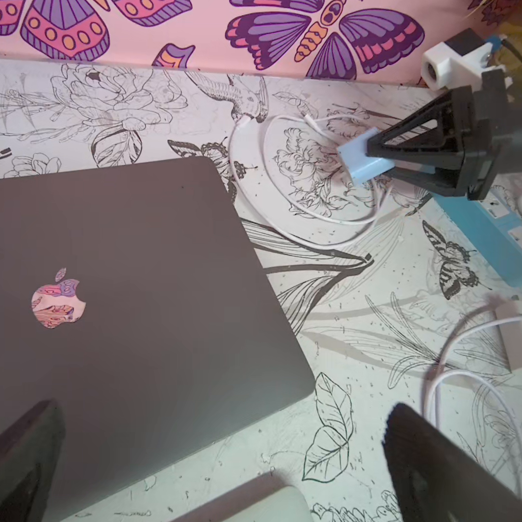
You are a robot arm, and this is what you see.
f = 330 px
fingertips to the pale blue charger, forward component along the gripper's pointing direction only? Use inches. Approx. 10.3 inches.
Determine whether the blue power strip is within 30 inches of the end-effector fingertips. Yes.
